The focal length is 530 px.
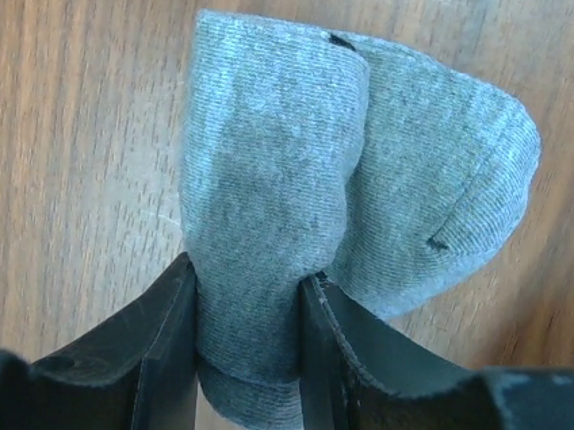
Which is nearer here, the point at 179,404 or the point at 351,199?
the point at 179,404

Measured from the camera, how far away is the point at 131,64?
0.507ft

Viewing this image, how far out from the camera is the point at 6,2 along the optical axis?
152 mm

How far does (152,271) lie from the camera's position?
0.17 metres

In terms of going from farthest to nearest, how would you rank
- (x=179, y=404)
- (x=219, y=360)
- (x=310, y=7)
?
1. (x=310, y=7)
2. (x=219, y=360)
3. (x=179, y=404)

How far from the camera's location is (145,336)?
87mm

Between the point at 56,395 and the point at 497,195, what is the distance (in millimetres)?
107

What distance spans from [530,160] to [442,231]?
0.087 feet

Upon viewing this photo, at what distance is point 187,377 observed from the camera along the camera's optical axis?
0.10 metres

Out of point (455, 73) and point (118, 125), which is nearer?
point (455, 73)

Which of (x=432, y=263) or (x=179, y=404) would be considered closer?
(x=179, y=404)

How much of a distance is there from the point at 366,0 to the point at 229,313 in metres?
0.09

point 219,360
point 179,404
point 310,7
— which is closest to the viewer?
point 179,404

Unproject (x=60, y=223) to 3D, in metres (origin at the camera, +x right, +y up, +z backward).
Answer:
(-0.073, -0.003, -0.167)

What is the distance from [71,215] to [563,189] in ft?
0.49

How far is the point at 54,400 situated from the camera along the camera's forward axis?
0.138 ft

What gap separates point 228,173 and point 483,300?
0.306ft

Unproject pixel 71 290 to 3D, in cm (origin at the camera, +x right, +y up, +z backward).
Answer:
(-7.1, -2.5, -17.2)

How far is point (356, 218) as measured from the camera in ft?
0.44

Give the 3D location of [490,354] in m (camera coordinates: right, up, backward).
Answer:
(0.063, -0.043, -0.170)

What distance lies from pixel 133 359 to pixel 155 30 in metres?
0.11

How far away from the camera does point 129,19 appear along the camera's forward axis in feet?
0.50

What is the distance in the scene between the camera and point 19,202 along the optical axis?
0.543 ft
